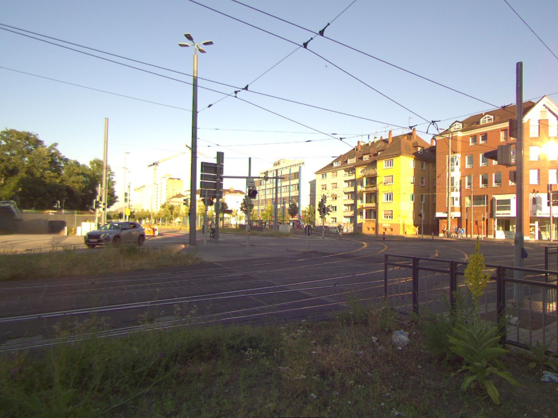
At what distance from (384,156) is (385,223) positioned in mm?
12933

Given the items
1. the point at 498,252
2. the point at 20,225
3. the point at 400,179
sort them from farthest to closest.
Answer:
the point at 400,179, the point at 20,225, the point at 498,252

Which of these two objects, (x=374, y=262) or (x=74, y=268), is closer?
(x=74, y=268)

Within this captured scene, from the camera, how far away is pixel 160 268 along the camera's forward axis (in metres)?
10.4

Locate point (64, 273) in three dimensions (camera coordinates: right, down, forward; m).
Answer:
(-5.54, 1.62, 9.30)

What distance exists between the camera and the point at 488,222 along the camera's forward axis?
50.9 m

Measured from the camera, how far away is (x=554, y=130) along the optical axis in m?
46.3

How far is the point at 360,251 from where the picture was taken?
55.0 ft

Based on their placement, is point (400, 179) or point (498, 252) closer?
point (498, 252)

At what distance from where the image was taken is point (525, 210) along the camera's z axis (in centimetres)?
4678

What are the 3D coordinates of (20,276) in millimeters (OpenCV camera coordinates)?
(-6328, 1605, 8896)

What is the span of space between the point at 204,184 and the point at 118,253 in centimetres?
1503

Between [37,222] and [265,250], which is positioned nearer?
[265,250]

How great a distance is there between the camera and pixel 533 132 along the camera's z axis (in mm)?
47062

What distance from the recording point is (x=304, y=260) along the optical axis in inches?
503

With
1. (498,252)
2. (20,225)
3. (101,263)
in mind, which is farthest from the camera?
(20,225)

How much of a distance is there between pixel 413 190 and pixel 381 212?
7.56 meters

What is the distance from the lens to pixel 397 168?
64.4m

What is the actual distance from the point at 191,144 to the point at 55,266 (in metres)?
16.7

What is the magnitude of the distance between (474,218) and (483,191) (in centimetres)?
425

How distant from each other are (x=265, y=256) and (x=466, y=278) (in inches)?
292

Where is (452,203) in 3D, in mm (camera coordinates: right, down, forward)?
(28696, -857, 55090)

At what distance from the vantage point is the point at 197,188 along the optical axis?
27511mm
